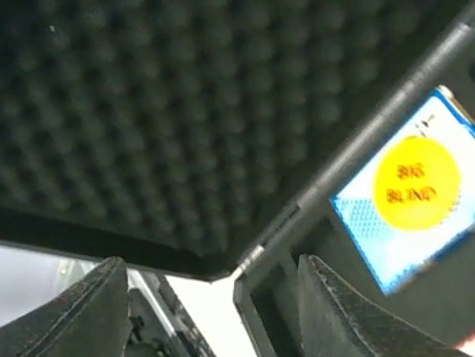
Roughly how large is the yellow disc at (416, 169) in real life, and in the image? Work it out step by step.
Actual size ≈ 4.8 cm
Edges: (416, 136), (416, 229)
Apparent size = 229 - 136 = 93 px
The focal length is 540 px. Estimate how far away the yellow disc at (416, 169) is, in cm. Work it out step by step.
Depth = focal length · actual size / apparent size = 540 · 4.8 / 93 = 27.9 cm
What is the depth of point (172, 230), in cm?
36.8
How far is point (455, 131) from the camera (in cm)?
25.9
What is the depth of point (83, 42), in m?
0.25
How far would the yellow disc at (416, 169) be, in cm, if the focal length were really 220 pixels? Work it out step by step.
Depth = focal length · actual size / apparent size = 220 · 4.8 / 93 = 11.4 cm
